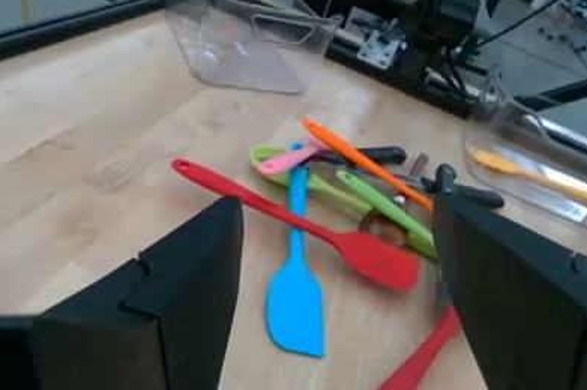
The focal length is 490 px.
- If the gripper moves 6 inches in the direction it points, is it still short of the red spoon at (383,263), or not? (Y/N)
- Y
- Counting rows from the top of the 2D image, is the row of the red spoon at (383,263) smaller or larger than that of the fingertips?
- Larger
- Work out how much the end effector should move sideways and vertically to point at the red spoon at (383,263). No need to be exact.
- 2 inches to the right; 7 inches down
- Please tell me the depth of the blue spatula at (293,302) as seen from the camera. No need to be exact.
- Around 13 inches
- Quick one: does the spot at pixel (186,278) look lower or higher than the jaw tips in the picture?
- Lower
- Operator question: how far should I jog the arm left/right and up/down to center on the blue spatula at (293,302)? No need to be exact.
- 0 inches to the left; 7 inches down
